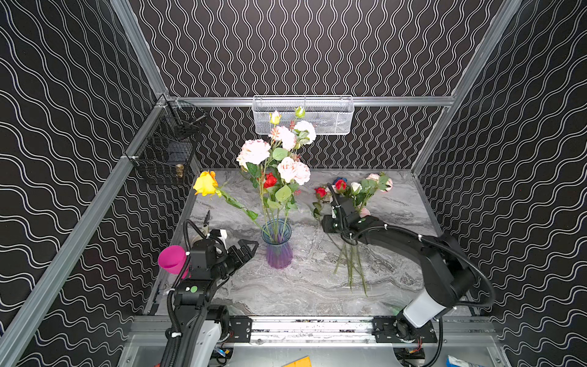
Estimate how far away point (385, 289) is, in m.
0.844
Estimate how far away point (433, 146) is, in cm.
110.5
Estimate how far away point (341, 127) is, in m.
0.914
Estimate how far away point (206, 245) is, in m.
0.597
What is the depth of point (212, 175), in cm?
64.4
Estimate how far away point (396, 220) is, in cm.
102.8
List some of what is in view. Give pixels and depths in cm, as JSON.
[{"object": "brass padlock", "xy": [180, 167], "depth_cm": 83.4}, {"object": "pink rose spray", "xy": [381, 181], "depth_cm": 106.6}]
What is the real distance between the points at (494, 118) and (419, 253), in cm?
61.8
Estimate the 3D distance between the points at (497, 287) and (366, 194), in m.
0.550
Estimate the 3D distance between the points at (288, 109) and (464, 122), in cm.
76.4
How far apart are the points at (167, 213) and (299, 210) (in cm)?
57.3
